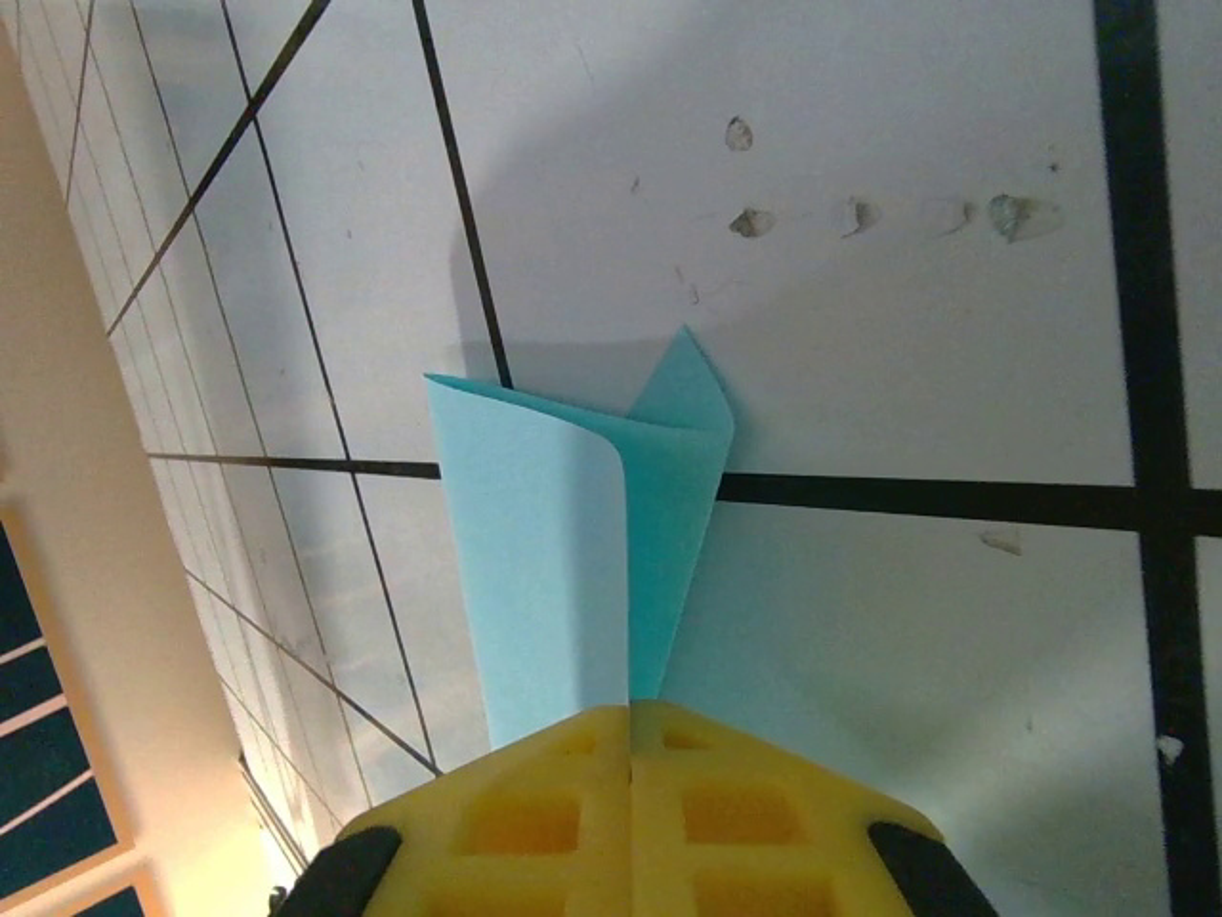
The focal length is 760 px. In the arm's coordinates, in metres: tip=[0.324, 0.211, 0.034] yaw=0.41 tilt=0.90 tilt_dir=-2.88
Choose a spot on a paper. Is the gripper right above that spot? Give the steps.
Paper: at (579, 507)
Spot straight below the gripper: (754, 672)
Gap right in the image ~ -0.034 m
Gap up in the image ~ 0.017 m
Image right, in the arm's axes = (cos(yaw), sin(yaw)) = (cos(0.41), sin(0.41)) = (0.917, 0.399)
Image up, in the arm's axes = (-sin(yaw), cos(yaw)) = (-0.399, 0.917)
Move = gap right * image right + gap up * image up = -0.034 * (0.917, 0.399) + 0.017 * (-0.399, 0.917) = (-0.038, 0.002) m
New position = tip + move = (0.324, 0.211) + (-0.038, 0.002) = (0.286, 0.213) m
Distance to move = sqrt((-0.038)**2 + 0.002**2) = 0.038 m
Lined up (within 0.02 m)? 0.038 >= 0.02, so no
